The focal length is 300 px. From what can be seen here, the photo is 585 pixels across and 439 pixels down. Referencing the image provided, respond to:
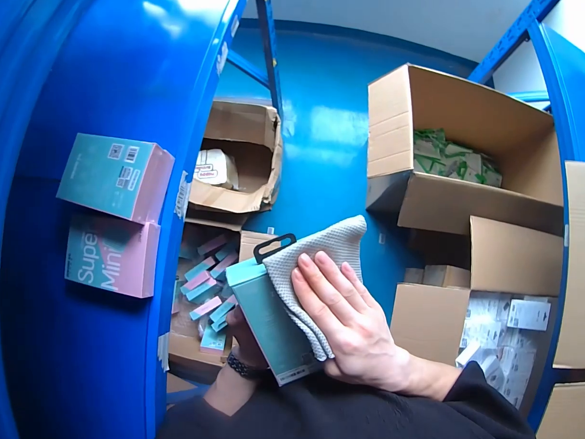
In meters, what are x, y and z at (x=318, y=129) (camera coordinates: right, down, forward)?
(0.140, -0.489, 1.569)

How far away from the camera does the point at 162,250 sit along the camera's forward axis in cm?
43.6

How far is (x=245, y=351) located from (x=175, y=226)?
228 mm

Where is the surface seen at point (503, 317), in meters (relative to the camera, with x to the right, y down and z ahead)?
(0.761, 0.346, 0.831)

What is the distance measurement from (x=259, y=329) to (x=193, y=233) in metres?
1.21

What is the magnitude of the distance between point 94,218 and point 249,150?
3.557 ft

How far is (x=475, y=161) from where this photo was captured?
1.35m

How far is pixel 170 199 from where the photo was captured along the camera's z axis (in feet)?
1.46

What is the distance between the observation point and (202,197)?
1270 millimetres

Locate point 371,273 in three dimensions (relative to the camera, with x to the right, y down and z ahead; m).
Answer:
(0.417, 0.287, 1.525)

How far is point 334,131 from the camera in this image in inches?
61.37

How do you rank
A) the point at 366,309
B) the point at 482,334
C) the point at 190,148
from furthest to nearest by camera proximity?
the point at 482,334 → the point at 190,148 → the point at 366,309

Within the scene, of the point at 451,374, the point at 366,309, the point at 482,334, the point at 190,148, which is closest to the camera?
the point at 366,309

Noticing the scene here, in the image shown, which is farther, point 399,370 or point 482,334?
point 482,334

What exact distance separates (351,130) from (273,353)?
4.756 ft

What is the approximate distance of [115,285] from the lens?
38.4cm

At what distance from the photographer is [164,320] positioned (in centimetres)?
44.1

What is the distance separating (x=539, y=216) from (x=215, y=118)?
1412 millimetres

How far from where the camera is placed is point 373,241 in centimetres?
148.9

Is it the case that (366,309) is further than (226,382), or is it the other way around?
(226,382)

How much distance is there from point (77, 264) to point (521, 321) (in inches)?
48.92

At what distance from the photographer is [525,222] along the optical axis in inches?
34.10

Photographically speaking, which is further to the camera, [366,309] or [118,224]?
[118,224]
